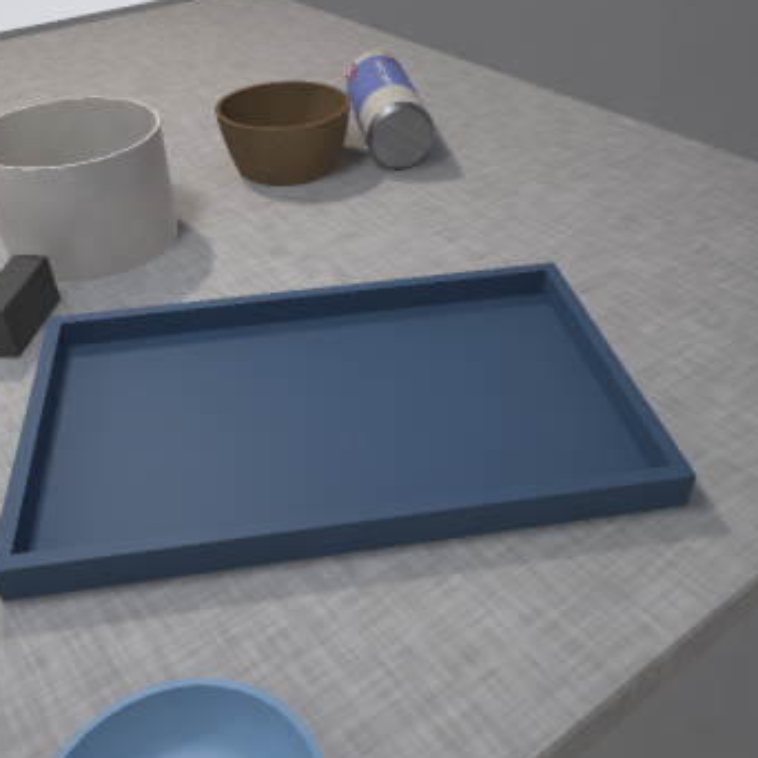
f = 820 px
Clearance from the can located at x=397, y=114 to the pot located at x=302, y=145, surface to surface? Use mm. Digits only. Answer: 10
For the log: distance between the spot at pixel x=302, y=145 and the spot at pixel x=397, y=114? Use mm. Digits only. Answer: 76
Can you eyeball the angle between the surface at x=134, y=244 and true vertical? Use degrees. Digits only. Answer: 3
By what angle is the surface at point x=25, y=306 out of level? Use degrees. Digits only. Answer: 89
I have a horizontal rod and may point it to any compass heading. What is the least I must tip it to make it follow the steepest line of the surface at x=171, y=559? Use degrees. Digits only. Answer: 89
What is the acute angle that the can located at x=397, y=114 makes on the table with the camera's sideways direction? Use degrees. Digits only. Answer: 81
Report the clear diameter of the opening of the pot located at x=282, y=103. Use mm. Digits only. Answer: 97
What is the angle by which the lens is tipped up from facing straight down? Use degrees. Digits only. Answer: 52
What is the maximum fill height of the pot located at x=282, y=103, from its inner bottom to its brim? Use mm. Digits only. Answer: 46
